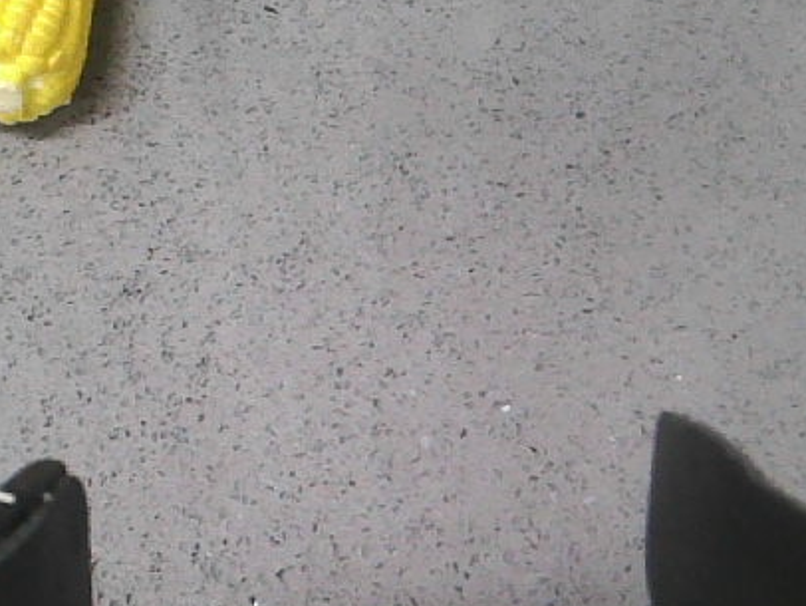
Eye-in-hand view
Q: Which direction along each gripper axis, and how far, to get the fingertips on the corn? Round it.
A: The corn is 5 inches to the left, 1 inch up and 9 inches forward.
